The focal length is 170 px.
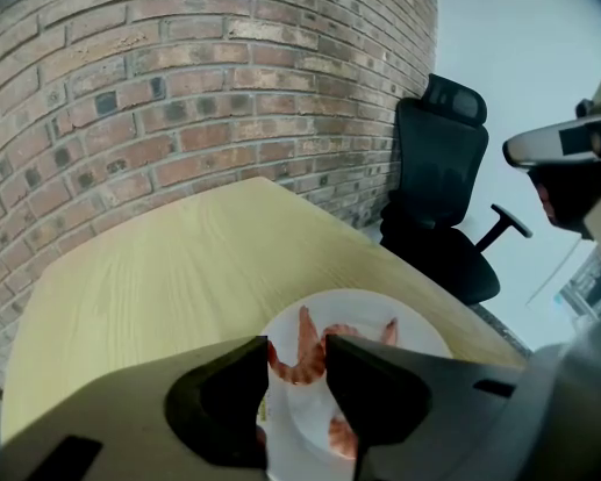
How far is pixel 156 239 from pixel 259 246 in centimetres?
18.0

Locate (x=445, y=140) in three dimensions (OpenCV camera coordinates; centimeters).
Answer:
(66.6, -46.9, 61.6)

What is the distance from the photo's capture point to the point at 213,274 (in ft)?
0.590

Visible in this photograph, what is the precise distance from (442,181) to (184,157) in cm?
100.7

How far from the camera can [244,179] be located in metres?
0.433

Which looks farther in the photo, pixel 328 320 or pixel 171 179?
pixel 171 179

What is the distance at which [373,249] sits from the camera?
0.698 feet

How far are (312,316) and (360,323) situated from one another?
0.040 meters

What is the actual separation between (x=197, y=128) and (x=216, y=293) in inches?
13.81

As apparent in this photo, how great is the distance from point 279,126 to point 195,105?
0.207 meters

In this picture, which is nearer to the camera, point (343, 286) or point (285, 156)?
point (343, 286)

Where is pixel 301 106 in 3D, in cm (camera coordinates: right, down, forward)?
(0.5, -36.1, 40.9)

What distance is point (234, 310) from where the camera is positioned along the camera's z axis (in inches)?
5.76

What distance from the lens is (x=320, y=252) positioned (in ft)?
0.682

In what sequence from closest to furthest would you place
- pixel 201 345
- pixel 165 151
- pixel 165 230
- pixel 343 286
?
1. pixel 201 345
2. pixel 343 286
3. pixel 165 230
4. pixel 165 151

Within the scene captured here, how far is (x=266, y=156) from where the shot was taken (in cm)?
43.5

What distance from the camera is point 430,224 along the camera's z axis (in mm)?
433

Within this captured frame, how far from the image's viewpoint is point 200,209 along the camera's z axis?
0.306 metres

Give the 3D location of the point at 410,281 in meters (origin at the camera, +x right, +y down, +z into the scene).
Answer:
(0.120, 0.044, 0.170)

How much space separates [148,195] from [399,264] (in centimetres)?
48.0

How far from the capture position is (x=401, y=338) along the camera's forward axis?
4.50 inches

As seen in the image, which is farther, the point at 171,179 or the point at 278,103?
the point at 278,103

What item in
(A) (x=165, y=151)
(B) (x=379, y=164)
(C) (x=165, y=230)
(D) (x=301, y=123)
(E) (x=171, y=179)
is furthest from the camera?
(B) (x=379, y=164)
